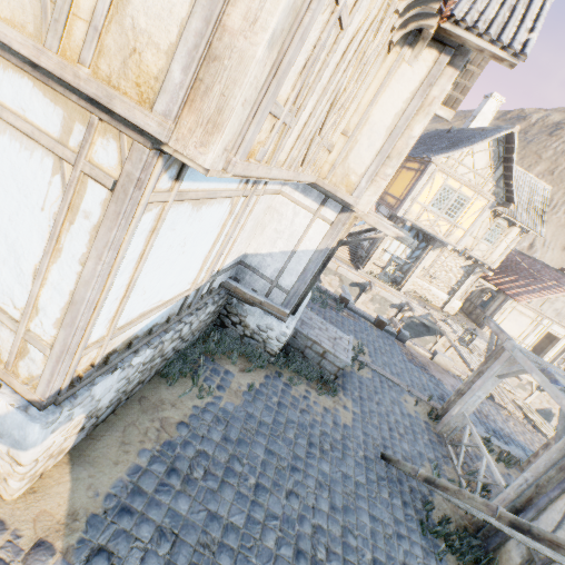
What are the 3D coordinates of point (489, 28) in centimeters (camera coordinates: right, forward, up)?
(302, 517, 373)

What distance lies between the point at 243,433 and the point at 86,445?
8.15 ft

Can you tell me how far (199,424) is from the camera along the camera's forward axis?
19.0ft

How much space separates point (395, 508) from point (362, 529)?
1.10 metres

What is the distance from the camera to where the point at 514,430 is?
12.9 metres

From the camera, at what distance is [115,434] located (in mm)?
4878

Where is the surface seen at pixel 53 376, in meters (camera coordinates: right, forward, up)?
(-2.22, 3.39, -0.90)

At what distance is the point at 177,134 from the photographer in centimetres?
234

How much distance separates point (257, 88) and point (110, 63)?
104 cm

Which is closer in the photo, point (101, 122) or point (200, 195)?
point (101, 122)

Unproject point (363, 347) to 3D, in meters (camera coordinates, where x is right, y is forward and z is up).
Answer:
(2.51, 11.54, -2.02)

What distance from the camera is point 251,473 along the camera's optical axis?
5591 millimetres

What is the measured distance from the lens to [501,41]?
5126mm

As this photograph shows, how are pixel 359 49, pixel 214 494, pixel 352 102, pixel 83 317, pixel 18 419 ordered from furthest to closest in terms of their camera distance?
1. pixel 352 102
2. pixel 214 494
3. pixel 359 49
4. pixel 18 419
5. pixel 83 317

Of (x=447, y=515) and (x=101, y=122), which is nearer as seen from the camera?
(x=101, y=122)

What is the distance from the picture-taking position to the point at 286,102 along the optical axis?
2849 millimetres

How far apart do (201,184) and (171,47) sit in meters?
1.65

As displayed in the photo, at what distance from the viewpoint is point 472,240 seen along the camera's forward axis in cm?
2298

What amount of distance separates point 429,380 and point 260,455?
8.61 metres

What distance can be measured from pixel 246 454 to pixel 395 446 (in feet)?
13.2

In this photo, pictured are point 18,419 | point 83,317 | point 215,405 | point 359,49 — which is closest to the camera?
point 83,317

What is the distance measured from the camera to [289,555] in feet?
16.0
